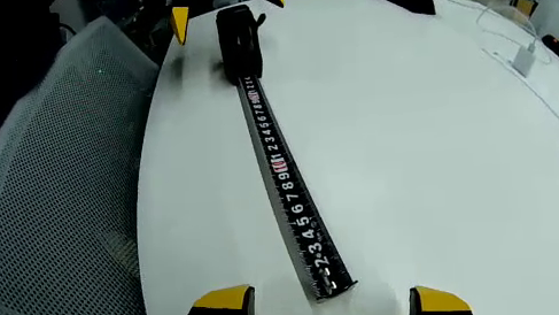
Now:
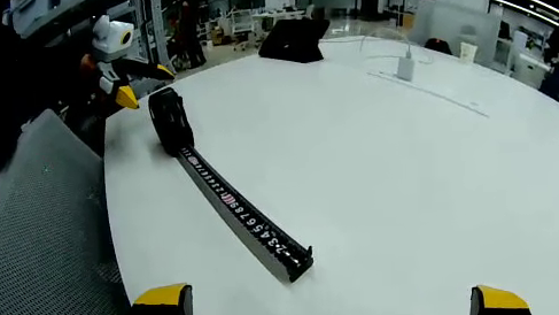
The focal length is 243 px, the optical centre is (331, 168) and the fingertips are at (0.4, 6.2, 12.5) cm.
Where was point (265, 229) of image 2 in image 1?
[311, 226]
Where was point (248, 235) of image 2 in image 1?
[287, 226]
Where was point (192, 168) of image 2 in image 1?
[248, 107]
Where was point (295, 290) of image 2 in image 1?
[320, 311]
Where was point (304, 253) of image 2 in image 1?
[345, 279]
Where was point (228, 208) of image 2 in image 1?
[275, 180]
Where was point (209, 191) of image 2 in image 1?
[259, 146]
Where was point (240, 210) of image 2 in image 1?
[288, 187]
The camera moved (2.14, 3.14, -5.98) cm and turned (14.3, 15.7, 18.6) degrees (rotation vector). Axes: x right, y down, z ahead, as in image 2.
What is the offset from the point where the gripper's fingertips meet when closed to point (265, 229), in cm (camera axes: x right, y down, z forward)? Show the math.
Match in image 1: (311, 226)
Lens distortion: small
With the camera's turn undone = (311, 226) rotated by (-14.3, -15.7, -18.6) degrees = (270, 316)
Disparity in y = 316 - 229 = 87 px
Pixels from centre = 316 - 168 = 148 px
Depth = (focal length × move down - pixels from centre × move ahead) / disparity = (243 × 3.14 - 148 × (-5.98)) / 87 = (763.02 - (-885.04)) / 87 = 1648.06 / 87 = 18.9 cm
Right of the camera ≈ -5.4 cm
Down from the camera ≈ 4.9 cm
From the fingertips = (right, down, depth) - fingertips = (-5.4, 4.9, 18.9) - (0.4, 6.2, 12.5) = (-5.8, -1.3, 6.4) cm
Between the fingers? no
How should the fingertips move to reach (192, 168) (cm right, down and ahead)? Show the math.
Match in image 1: (248, 107)
Lens distortion: significant, but it mostly cancels in the depth
With the camera's turn undone = (248, 107) rotated by (-14.3, -15.7, -18.6) degrees = (159, 209)
Disparity in y = 209 - 168 = 41 px
Pixels from centre = 209 - 168 = 41 px
Depth = (focal length × move down - pixels from centre × move ahead) / disparity = (243 × 3.14 - 41 × (-5.98)) / 41 = (763.02 - (-245.18)) / 41 = 1008.2 / 41 = 24.6 cm
Right of the camera ≈ -16.0 cm
Down from the camera ≈ -0.1 cm
From the fingertips = (right, down, depth) - fingertips = (-16.0, -0.1, 24.6) - (0.4, 6.2, 12.5) = (-16.4, -6.3, 12.1) cm
Between the fingers? no
